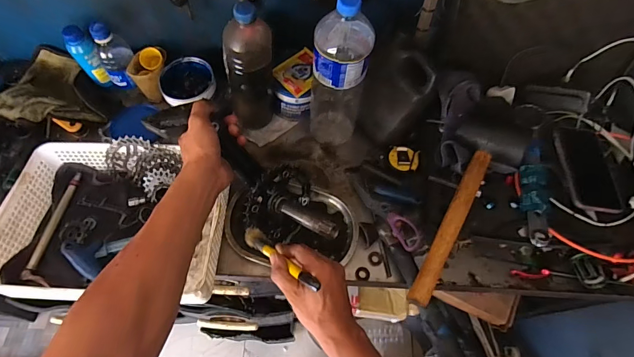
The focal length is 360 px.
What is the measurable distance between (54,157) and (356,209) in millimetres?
539

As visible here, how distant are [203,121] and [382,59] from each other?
1.095ft

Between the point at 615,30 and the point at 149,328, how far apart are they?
781 millimetres

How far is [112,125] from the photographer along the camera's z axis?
70.5cm

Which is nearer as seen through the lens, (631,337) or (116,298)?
(116,298)

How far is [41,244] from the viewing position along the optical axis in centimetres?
56.9

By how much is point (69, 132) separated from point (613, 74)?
99.7 cm

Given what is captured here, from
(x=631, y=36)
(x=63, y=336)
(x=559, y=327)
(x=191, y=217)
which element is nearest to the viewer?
(x=63, y=336)

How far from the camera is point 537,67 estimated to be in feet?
2.125

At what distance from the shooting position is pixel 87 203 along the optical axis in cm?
61.2

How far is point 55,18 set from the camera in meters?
0.638

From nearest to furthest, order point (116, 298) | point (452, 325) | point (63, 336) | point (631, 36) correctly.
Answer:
point (63, 336) → point (116, 298) → point (631, 36) → point (452, 325)

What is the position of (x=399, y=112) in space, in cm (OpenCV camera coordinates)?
(14.3, -11.5, 63.4)

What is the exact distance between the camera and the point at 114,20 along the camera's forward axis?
0.629 m

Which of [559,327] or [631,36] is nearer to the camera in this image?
[631,36]

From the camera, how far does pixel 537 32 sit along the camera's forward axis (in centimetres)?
61.8

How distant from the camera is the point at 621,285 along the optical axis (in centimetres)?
59.9

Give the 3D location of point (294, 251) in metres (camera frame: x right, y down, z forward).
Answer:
(-0.031, 0.097, 0.489)

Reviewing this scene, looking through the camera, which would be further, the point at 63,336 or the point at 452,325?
the point at 452,325

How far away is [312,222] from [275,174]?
3.84 inches

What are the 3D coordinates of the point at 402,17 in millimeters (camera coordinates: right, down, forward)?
(139, -262, 587)

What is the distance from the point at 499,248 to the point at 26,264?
767mm

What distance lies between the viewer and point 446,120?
67.2 cm
